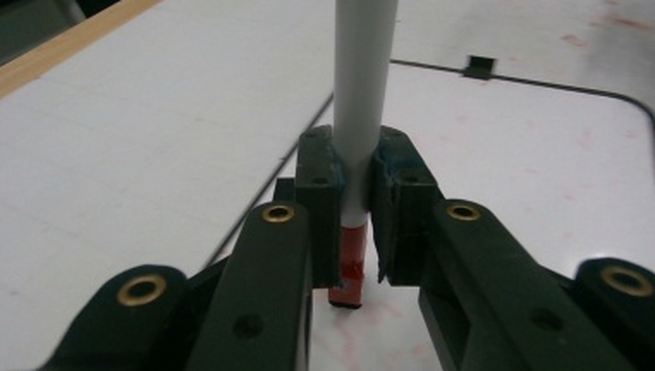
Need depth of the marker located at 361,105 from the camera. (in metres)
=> 0.089
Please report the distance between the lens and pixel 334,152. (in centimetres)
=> 10.0
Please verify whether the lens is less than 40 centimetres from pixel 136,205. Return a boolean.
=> True
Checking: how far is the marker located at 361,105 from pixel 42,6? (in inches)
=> 69.7
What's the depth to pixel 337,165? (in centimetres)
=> 9.5
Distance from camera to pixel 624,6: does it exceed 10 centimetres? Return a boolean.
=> True
